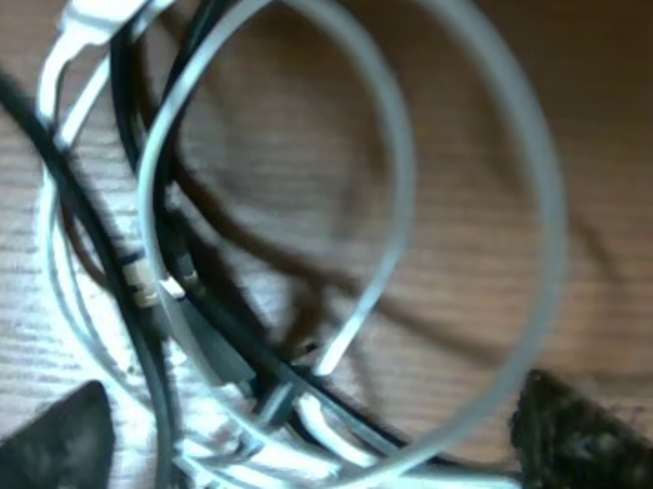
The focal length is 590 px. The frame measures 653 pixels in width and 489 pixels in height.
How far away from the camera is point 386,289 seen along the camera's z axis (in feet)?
0.469

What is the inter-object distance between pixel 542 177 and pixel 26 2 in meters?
0.118

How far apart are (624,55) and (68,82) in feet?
0.393

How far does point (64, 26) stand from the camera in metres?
0.118

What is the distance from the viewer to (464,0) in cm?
12.2

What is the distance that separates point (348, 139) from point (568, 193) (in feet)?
0.173

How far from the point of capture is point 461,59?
12.6 centimetres

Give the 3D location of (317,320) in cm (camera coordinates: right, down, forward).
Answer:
(-0.2, 1.8, 14.5)

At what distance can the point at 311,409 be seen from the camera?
15.1cm

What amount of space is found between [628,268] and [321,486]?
0.313 feet

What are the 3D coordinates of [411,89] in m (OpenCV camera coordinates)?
(0.018, -0.034, 0.128)

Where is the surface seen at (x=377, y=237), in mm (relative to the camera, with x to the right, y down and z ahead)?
(12, -2, 138)

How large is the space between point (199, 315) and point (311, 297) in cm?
2.7

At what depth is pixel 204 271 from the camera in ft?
0.455

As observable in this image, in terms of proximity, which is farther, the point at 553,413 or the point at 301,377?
the point at 301,377

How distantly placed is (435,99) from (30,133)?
0.291ft

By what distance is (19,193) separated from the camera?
13.0 cm

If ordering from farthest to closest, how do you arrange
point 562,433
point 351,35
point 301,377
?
1. point 301,377
2. point 351,35
3. point 562,433

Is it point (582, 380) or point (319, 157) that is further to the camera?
point (582, 380)

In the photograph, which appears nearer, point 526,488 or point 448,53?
point 526,488

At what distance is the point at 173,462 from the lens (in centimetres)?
15.4

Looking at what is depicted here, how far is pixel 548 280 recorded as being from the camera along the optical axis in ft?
0.475

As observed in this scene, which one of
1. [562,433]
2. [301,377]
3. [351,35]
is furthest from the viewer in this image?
[301,377]
